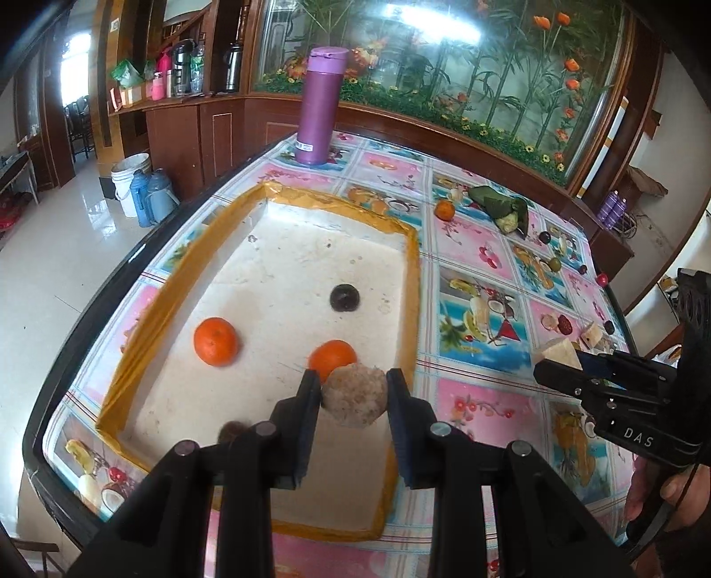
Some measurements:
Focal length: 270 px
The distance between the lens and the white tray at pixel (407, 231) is 28.7 centimeters.
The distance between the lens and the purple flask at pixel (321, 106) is 35.3 centimeters.
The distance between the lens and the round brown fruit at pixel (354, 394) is 10.9 centimeters.
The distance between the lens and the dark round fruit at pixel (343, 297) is 23.3 centimeters.
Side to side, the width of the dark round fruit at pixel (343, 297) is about 2.7 centimeters.
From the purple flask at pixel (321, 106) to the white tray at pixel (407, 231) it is 27.4 centimeters.
